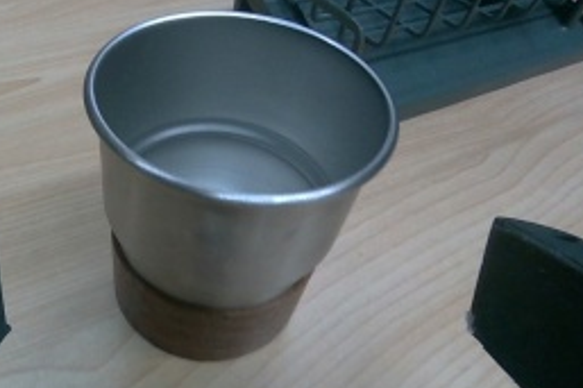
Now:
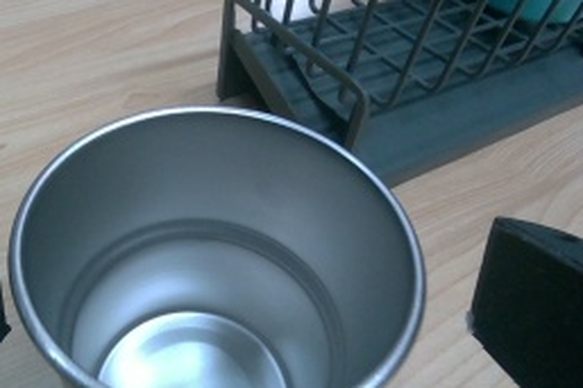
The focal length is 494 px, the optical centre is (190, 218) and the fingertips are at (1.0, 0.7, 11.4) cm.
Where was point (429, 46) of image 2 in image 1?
[419, 2]
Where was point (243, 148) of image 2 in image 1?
[260, 50]
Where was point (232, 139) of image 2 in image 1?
[252, 42]
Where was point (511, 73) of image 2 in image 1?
[495, 34]
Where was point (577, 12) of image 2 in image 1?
out of view
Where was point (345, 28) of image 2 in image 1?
out of view
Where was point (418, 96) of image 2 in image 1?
[409, 47]
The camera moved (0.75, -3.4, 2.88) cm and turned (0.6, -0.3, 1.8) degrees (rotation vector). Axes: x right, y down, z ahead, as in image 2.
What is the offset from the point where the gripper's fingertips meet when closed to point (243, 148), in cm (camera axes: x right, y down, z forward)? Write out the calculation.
Same point in image 1: (260, 50)
Lens distortion: small
With the camera's turn undone = (260, 50) rotated by (-0.6, 0.3, -1.8) degrees = (257, 53)
Parallax in y = 53 - 148 = -95 px
Pixels from centre = 53 - 218 = -165 px
Depth = (focal length * move down - pixels from centre * move ahead) / parallax = (494 * (-3.4) - (-165) * 2.88) / (-95) = (-1679.6 - (-475.2)) / (-95) = -1204.4 / (-95) = 12.7 cm
Right of the camera = (x - centre x) * depth / focal length = (243 - 190) * 12.7 / 494 = 1.4 cm
Down from the camera = (y - centre y) * depth / focal length = (148 - 218) * 12.7 / 494 = -1.8 cm
Offset = (right, down, depth) - fingertips = (1.4, -1.8, 12.7) - (1.0, 0.7, 11.4) = (0.4, -2.5, 1.3) cm
Between the fingers? no
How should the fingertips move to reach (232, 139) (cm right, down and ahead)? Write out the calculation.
Same point in image 1: (252, 42)
Lens distortion: small
With the camera's turn undone = (252, 42) rotated by (-0.6, 0.3, -1.8) degrees = (249, 46)
Parallax in y = 46 - 139 = -93 px
Pixels from centre = 46 - 218 = -172 px
Depth = (focal length * move down - pixels from centre * move ahead) / parallax = (494 * (-3.4) - (-172) * 2.88) / (-93) = (-1679.6 - (-495.36)) / (-93) = -1184.24 / (-93) = 12.7 cm
Right of the camera = (x - centre x) * depth / focal length = (232 - 190) * 12.7 / 494 = 1.1 cm
Down from the camera = (y - centre y) * depth / focal length = (139 - 218) * 12.7 / 494 = -2.0 cm
Offset = (right, down, depth) - fingertips = (1.1, -2.0, 12.7) - (1.0, 0.7, 11.4) = (0.1, -2.7, 1.3) cm
Between the fingers? no
